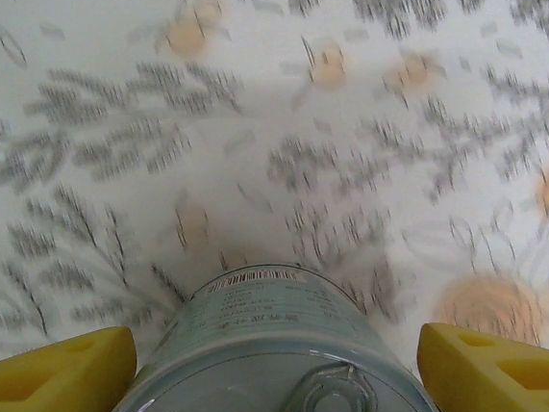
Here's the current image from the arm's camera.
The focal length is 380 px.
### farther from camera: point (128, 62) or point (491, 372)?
It's point (128, 62).

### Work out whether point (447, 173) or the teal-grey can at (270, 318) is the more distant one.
I'd go with point (447, 173).

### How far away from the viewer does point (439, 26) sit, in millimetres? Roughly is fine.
About 126 millimeters from the camera.

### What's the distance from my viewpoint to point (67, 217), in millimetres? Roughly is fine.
Around 122 millimeters.

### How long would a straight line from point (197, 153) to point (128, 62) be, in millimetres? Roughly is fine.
Around 37 millimeters.

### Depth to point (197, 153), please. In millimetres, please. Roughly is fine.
Its depth is about 124 millimeters.

